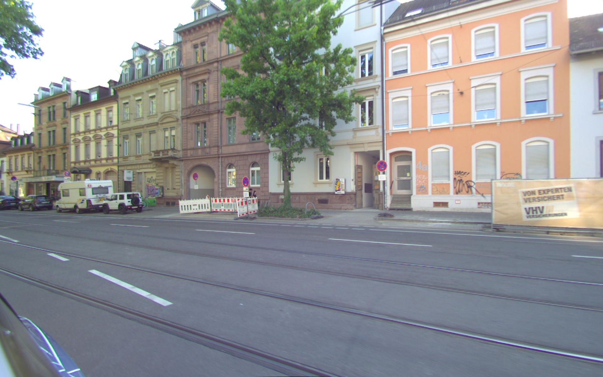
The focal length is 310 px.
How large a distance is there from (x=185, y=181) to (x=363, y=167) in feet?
54.7

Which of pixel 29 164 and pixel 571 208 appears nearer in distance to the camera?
pixel 571 208

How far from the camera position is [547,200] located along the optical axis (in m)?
11.0

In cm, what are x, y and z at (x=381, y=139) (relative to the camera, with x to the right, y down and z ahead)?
(546, -297, 2015)

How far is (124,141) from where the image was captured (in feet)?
115

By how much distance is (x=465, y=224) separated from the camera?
14.4m

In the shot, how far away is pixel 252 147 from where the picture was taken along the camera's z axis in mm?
25622

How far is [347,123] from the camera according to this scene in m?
18.6

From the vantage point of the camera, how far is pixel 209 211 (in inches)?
906

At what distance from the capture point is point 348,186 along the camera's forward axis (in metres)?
21.4

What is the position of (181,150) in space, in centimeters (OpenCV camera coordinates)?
(-1101, -342, 2984)

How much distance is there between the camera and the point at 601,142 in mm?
15021

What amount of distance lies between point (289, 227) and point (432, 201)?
9753 millimetres

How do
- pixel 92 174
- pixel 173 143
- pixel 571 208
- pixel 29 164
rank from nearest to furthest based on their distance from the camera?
pixel 571 208 → pixel 173 143 → pixel 92 174 → pixel 29 164

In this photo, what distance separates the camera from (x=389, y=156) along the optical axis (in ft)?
67.1

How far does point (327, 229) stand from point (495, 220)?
8.15 metres

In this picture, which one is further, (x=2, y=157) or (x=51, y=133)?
(x=2, y=157)

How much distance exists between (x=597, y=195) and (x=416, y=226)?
609 centimetres

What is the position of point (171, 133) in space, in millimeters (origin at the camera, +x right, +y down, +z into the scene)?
(-12320, -5094, 30643)

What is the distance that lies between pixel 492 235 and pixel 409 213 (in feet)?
25.3

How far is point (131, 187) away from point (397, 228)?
98.6 feet

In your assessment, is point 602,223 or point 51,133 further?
point 51,133

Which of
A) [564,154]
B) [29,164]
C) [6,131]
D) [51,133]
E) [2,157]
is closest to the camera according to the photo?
[564,154]
